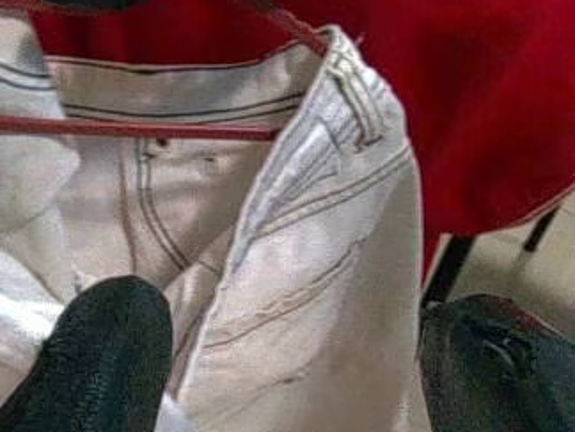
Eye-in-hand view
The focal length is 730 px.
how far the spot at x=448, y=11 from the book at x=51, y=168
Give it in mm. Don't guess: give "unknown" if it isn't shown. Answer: unknown
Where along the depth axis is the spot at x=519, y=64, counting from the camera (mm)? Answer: 434
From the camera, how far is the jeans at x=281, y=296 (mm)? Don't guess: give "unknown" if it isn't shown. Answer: 353
